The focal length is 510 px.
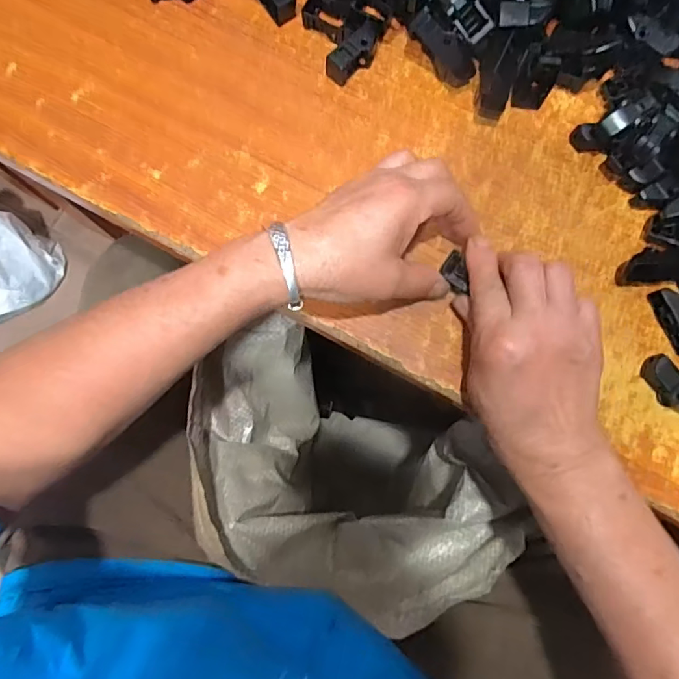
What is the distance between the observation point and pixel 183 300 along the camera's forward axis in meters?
0.279

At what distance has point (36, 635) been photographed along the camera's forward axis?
0.744ft

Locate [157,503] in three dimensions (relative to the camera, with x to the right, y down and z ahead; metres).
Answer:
(-0.145, 0.129, 0.417)

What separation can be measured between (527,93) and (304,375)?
333mm

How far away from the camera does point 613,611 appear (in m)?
0.278

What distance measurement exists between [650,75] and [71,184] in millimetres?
433

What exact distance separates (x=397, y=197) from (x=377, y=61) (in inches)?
6.55

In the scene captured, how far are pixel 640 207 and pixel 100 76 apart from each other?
0.423 m

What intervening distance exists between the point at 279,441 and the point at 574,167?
1.195ft

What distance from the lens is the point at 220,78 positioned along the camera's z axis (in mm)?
386

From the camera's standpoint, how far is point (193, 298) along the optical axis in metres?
0.279

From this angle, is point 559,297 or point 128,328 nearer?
point 128,328

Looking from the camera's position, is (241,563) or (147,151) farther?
(241,563)

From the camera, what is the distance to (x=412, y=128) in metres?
0.379

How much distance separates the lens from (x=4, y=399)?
0.251m

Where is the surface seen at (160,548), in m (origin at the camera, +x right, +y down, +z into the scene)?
(-0.139, 0.161, 0.410)

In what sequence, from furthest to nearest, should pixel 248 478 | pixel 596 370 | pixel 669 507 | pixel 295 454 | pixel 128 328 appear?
pixel 295 454, pixel 248 478, pixel 669 507, pixel 596 370, pixel 128 328

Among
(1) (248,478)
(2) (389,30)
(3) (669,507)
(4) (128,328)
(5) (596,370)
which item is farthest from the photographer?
(1) (248,478)

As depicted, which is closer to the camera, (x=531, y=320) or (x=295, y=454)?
(x=531, y=320)

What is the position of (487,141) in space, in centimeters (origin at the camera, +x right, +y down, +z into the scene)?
(11.2, -15.1, 37.8)

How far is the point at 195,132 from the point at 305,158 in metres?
0.086

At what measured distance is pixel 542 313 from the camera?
29.8 centimetres

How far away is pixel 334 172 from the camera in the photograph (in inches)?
14.67
